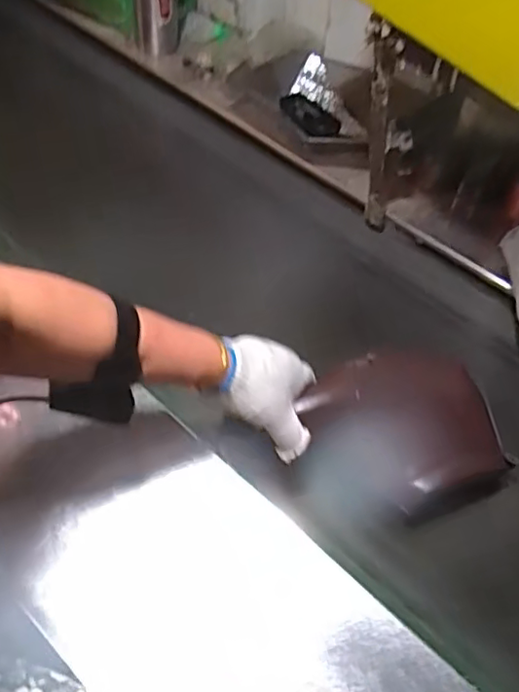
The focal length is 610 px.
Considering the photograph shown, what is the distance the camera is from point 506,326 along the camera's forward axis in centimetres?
83.1

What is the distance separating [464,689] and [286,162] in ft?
2.718

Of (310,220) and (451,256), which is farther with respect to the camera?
(310,220)

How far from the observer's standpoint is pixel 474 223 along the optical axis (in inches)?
37.81

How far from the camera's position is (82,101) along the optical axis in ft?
4.062

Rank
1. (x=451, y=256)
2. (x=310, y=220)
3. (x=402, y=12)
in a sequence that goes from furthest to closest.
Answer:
(x=310, y=220) → (x=451, y=256) → (x=402, y=12)

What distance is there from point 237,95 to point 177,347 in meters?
0.728

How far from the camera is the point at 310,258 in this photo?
39.64 inches

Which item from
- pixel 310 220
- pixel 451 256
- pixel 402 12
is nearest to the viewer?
pixel 402 12

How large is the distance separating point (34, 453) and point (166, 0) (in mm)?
866

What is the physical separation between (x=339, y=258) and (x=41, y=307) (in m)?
0.623

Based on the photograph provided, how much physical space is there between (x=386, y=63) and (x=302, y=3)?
1.691ft

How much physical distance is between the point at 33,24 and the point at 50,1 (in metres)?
0.067

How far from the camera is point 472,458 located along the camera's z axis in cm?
62.6

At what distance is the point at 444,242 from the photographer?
36.55 inches

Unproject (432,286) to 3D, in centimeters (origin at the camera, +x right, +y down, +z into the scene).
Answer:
(25.8, -8.5, 90.2)

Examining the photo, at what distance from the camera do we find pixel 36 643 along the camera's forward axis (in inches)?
20.04

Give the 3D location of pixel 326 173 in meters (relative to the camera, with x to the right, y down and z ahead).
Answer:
(0.113, -0.280, 1.023)

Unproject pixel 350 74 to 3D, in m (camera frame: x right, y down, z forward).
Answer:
(0.178, -0.523, 1.216)

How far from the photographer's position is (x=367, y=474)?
609mm

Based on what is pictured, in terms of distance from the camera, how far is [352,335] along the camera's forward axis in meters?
0.972
